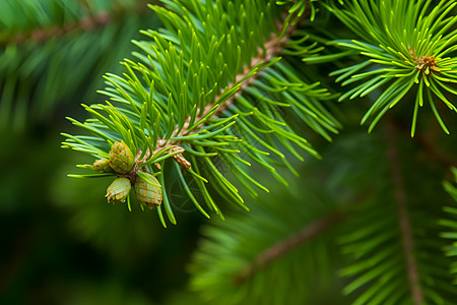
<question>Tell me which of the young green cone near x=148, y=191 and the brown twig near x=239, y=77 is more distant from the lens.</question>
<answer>The brown twig.</answer>
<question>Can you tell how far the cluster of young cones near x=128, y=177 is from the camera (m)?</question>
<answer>0.209 meters.</answer>
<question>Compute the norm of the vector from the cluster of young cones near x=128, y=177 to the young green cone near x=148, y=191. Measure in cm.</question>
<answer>0.9 centimeters.</answer>
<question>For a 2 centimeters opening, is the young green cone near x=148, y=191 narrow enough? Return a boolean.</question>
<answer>True</answer>
